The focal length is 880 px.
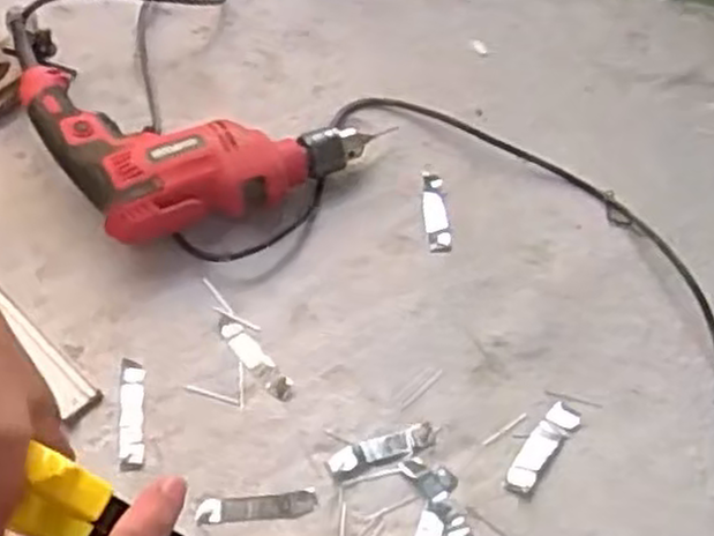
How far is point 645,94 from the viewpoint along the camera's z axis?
861mm

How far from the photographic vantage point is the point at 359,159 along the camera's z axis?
0.797m

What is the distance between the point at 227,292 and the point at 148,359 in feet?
0.283

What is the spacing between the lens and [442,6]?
93.4cm

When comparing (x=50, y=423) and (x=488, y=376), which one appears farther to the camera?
(x=488, y=376)

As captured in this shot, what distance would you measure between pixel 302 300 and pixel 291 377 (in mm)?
69

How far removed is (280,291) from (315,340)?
5.6cm

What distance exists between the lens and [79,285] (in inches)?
28.83

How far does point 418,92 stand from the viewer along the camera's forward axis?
0.845 m

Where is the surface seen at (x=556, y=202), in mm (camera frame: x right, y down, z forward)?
(177, -58, 784)

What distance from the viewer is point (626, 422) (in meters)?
0.669

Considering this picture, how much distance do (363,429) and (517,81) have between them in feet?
1.268

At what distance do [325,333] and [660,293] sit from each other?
0.918ft

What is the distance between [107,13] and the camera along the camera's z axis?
0.920 metres

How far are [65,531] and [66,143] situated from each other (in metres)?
0.359

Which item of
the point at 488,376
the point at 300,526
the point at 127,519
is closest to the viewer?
the point at 127,519

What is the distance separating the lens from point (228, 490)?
63.0cm

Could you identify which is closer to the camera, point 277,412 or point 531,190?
point 277,412

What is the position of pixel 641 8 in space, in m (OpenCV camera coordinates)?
(0.303, -0.275, 0.937)

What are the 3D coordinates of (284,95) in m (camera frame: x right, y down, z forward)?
(-0.070, -0.166, 0.852)

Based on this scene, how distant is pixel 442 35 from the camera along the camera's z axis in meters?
0.905

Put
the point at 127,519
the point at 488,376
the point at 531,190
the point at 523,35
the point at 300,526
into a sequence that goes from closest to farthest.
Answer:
the point at 127,519 < the point at 300,526 < the point at 488,376 < the point at 531,190 < the point at 523,35

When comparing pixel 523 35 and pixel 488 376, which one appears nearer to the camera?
pixel 488 376
